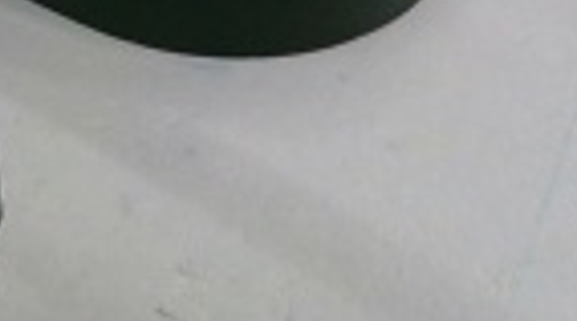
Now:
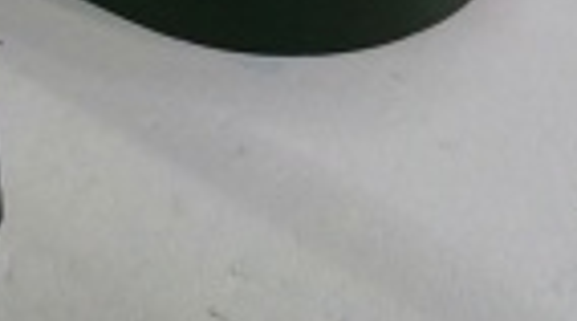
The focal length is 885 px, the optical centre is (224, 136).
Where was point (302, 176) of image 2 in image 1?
[250, 176]
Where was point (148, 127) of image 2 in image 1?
[97, 129]
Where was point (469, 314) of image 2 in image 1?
[412, 310]
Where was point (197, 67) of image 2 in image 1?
[146, 68]
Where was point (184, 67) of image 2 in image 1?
[134, 68]
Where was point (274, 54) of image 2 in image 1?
[223, 56]
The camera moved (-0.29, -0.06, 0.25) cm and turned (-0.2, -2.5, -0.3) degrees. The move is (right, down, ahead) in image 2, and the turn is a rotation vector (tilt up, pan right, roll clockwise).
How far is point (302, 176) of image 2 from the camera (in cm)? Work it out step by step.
In image 1: (250, 176)
Lens distortion: small
Without the rotation = (250, 176) rotated by (0.2, 2.5, 0.3) degrees = (289, 173)
Shift in x = 289 - 302 = -13 px
Pixels from centre = 289 - 224 = 65 px
Depth = (focal length * move right - pixels from centre * move ahead) / shift = (885 * (-0.29) - 65 * 0.25) / (-13) = (-256.65 - 16.25) / (-13) = -272.9 / (-13) = 21.0 cm
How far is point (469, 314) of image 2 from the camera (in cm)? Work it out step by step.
In image 1: (412, 310)
Lens distortion: small
Without the rotation = (412, 310) rotated by (0.2, 2.5, 0.3) degrees = (452, 310)
Shift in x = 452 - 469 = -17 px
Pixels from centre = 452 - 224 = 228 px
Depth = (focal length * move right - pixels from centre * move ahead) / shift = (885 * (-0.29) - 228 * 0.25) / (-17) = (-256.65 - 57) / (-17) = -313.65 / (-17) = 18.4 cm
